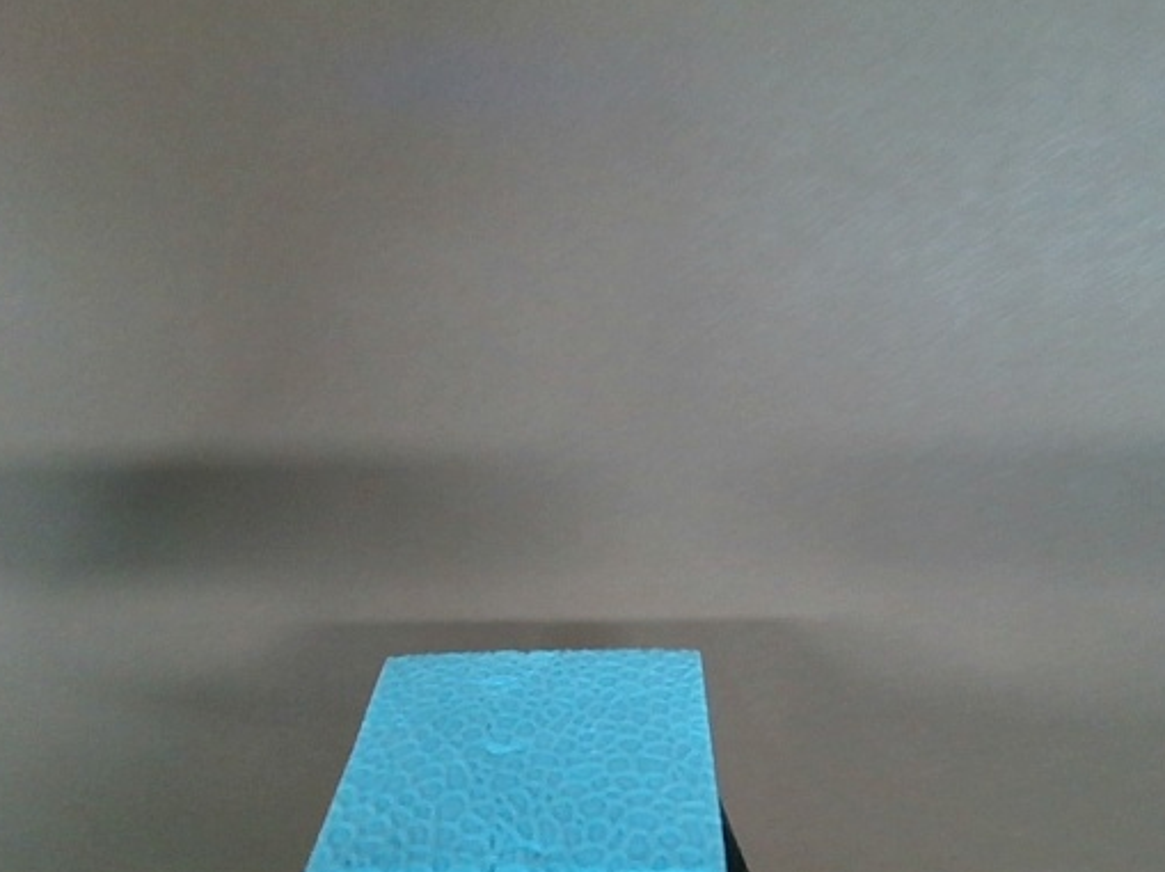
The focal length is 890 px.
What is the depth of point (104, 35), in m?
0.206
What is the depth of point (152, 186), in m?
0.211
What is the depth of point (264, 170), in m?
0.209
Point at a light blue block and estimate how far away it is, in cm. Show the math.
Position in the image: (516, 870)
Edges: (314, 851), (724, 851)
Span in the image = 724 - 314 = 410 px
True span ≈ 5.6 cm
Distance from the camera = focal length × true span / span in the image = 890 × 5.6 / 410 = 12.2 cm
